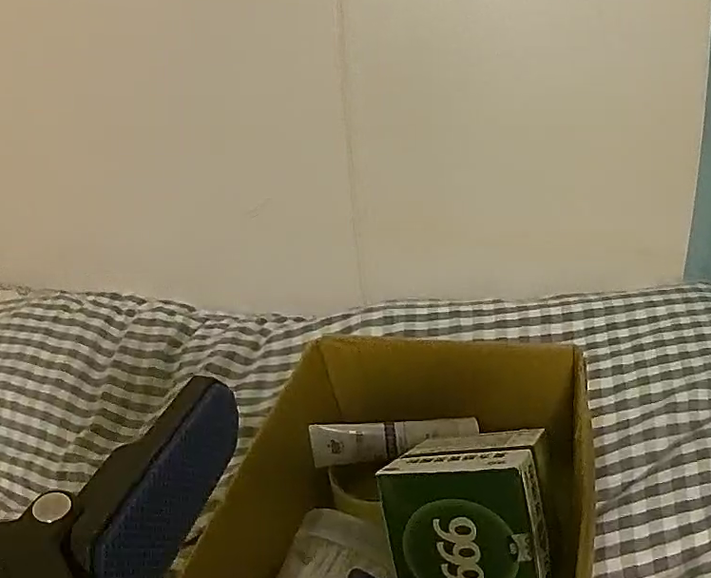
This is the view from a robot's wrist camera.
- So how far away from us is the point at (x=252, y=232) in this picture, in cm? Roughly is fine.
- About 58 cm
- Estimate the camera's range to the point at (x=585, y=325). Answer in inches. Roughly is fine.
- About 19 in
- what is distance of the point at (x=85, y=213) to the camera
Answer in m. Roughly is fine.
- About 0.60 m
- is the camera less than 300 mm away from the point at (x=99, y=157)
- No
